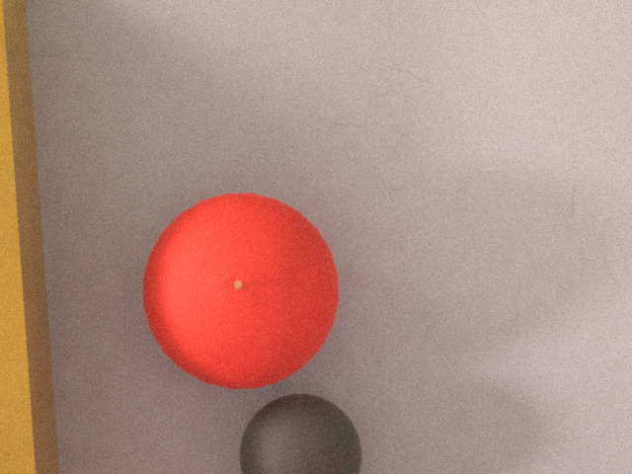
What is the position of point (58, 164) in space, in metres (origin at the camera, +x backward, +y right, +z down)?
(-0.858, -0.093, -0.026)

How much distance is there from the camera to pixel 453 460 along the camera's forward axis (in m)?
0.851

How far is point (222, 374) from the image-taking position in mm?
806

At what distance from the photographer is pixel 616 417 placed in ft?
2.796

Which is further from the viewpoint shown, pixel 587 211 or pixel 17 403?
pixel 587 211

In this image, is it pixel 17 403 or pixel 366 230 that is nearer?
pixel 17 403

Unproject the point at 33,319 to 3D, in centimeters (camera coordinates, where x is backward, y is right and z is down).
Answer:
(-80.4, -9.6, 2.8)

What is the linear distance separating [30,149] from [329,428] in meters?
0.144

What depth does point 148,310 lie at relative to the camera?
2.665 feet

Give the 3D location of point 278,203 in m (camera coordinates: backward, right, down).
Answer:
(-0.816, -0.013, -0.011)

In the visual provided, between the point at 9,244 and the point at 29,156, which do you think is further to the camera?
the point at 29,156

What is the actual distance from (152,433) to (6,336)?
0.092 m

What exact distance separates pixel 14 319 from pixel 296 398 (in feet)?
0.348

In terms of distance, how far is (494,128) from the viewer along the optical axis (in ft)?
2.821

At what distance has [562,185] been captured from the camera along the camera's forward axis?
85.9 centimetres

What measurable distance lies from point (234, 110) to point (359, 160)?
49 millimetres

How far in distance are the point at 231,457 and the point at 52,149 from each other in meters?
0.128

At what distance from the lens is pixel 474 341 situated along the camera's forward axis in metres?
0.854

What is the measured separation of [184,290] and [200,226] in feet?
0.075

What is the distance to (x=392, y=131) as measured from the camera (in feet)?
2.820

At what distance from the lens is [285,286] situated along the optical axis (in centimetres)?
79.5
